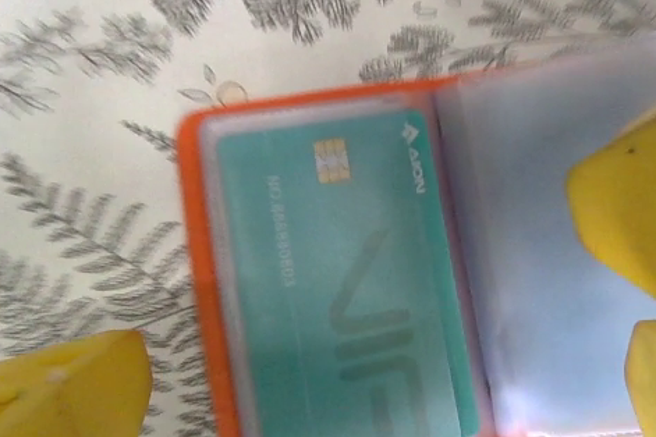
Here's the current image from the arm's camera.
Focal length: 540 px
> By how much, and which way, is the teal credit card located at column 354, row 341 off to the side of the gripper?
left 0.7 cm
